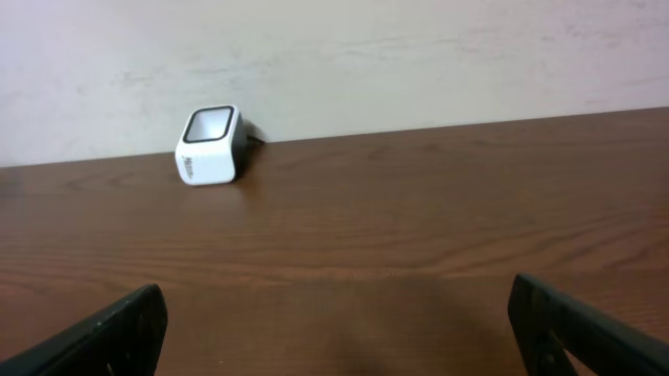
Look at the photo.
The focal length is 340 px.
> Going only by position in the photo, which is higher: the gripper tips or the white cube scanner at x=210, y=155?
the white cube scanner at x=210, y=155
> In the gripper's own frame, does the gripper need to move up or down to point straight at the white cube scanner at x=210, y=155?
down
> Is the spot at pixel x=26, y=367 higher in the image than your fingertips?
no
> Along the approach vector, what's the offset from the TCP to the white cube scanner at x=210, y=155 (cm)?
37.7 centimeters
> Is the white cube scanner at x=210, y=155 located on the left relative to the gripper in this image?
yes
